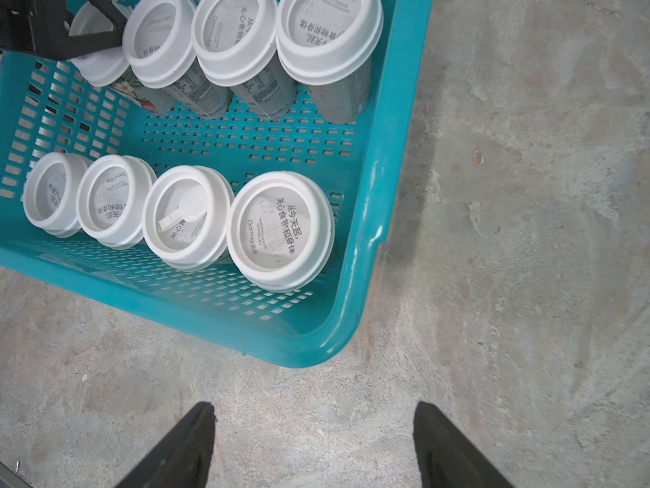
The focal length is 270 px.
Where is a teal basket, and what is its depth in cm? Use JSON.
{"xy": [47, 112], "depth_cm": 27.2}
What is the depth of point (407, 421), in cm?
20.6
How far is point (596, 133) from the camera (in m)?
0.192
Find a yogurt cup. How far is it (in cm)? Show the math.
Position in the image: (329, 33)
Opposite edges: (281, 62), (370, 62)
Apparent size = 370 - 281 = 89 px
Real size: about 6.2 cm
Depth = focal length * real size / apparent size = 270 * 6.2 / 89 = 18.8 cm
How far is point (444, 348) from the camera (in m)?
0.204
